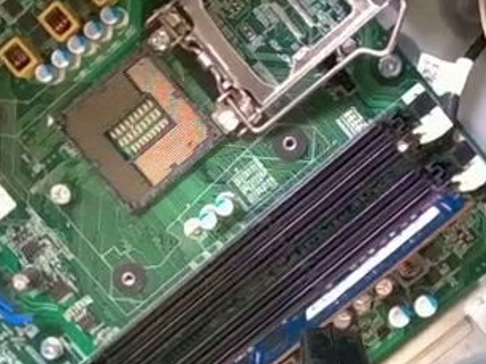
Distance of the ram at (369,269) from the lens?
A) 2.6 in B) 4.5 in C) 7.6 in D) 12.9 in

C

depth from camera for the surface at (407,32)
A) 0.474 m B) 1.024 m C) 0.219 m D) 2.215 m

C

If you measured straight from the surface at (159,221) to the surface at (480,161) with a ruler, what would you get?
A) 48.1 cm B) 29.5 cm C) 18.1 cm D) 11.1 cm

D

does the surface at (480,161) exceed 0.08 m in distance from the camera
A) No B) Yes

B

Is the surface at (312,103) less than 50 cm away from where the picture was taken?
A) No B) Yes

B

